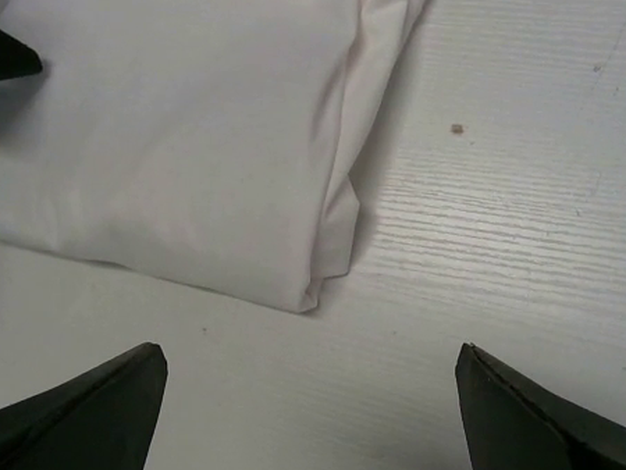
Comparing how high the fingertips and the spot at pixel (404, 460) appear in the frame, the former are higher.
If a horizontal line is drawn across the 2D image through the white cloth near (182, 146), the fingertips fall below it.
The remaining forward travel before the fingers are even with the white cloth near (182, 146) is 0.174m.
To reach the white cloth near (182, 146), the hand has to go left.
